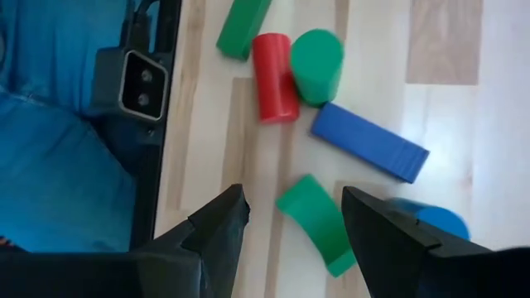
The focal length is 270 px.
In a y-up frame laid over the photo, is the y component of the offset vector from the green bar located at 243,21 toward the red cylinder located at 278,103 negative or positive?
negative

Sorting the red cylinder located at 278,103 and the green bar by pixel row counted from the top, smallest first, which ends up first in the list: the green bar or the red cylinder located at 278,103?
the green bar

